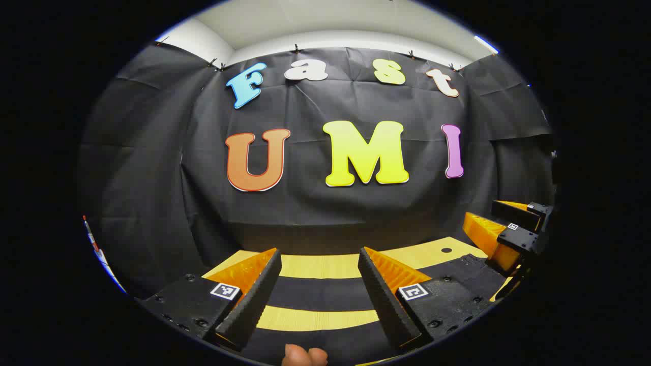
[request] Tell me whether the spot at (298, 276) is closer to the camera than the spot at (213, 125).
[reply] yes
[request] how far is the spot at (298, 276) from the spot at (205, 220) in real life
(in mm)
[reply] I get 582 millimetres.
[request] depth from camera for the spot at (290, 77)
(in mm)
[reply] I'd estimate 648 millimetres.
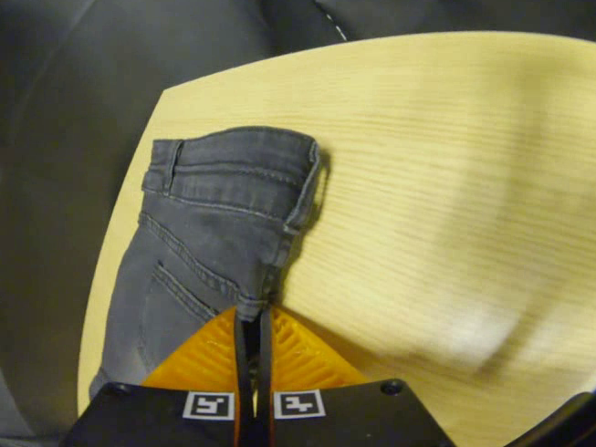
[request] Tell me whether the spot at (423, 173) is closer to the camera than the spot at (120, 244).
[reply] yes
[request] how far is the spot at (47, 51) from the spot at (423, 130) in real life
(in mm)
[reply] I get 488 millimetres.
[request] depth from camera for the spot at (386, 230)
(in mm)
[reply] I'd estimate 128 millimetres.
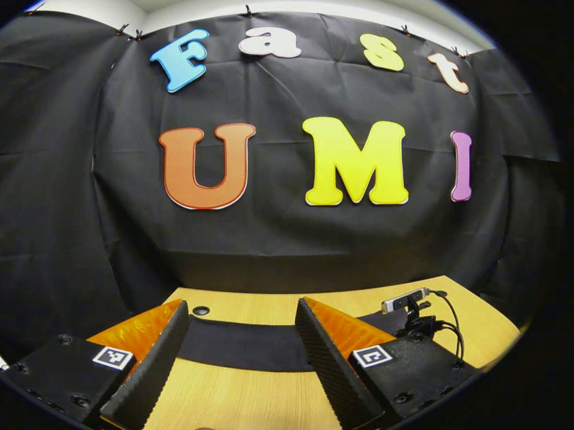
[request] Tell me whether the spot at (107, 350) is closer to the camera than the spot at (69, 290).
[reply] yes
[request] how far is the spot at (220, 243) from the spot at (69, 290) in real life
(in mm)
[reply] I get 663 millimetres.
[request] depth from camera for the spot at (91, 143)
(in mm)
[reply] I'd estimate 586 millimetres.
